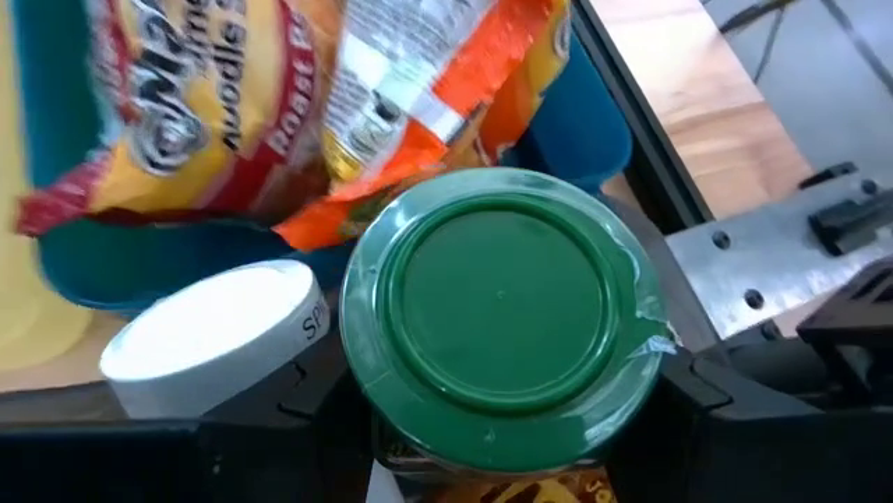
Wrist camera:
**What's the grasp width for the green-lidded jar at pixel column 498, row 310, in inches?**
1.8

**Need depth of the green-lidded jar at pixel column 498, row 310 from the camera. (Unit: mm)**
61

